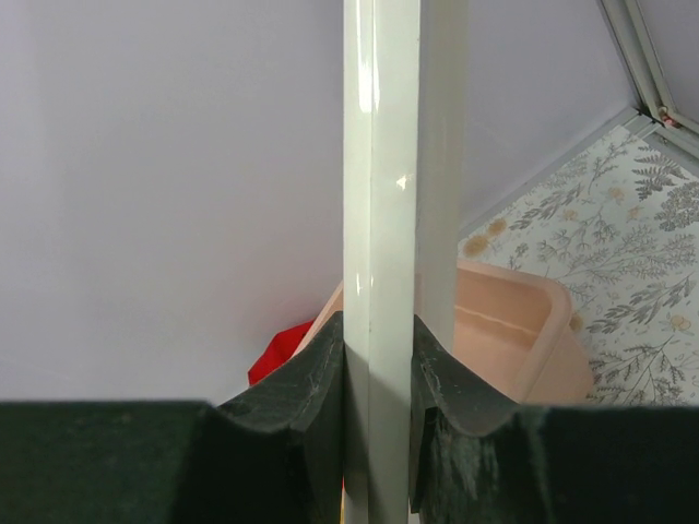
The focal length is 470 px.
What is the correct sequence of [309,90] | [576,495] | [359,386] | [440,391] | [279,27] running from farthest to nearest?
1. [309,90]
2. [279,27]
3. [359,386]
4. [440,391]
5. [576,495]

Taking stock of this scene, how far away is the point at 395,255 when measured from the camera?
10.1 cm

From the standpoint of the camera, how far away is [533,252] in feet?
1.949

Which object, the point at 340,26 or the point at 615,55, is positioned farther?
the point at 615,55

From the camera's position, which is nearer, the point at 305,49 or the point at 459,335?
the point at 305,49

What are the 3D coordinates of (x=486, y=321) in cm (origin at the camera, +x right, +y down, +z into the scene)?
(16.2, 7.0, 54.6)

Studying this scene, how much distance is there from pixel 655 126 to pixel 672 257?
9.03 inches

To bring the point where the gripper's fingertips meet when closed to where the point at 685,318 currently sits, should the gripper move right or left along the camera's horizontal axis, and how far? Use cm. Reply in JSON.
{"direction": "right", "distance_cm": 31.0}

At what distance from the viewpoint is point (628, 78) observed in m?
0.618

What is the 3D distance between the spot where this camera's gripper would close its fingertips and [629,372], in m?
0.394

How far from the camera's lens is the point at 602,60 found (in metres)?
0.598

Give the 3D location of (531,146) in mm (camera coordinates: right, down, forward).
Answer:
(261, -165, 661)

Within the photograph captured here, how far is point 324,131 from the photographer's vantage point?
0.609m

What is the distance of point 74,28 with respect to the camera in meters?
0.510

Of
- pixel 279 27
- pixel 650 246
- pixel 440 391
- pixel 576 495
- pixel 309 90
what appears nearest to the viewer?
pixel 576 495

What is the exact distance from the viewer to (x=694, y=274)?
442 millimetres

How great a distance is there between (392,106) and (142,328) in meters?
0.755

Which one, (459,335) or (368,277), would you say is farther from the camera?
(459,335)

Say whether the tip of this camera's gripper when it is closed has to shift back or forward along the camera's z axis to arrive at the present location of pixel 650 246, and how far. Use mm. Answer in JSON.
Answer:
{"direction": "forward", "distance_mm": 340}

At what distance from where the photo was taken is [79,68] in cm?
53.2

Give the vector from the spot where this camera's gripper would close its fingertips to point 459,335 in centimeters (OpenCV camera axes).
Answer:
(13.2, 7.4, 44.8)

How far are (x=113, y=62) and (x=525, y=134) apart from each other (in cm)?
52.1

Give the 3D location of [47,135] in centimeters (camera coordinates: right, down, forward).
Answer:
(-35.1, -14.7, 57.0)

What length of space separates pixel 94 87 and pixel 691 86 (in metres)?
0.702

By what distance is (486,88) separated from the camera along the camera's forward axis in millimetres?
601

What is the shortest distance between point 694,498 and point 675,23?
0.635 m

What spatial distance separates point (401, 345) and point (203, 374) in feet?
2.654
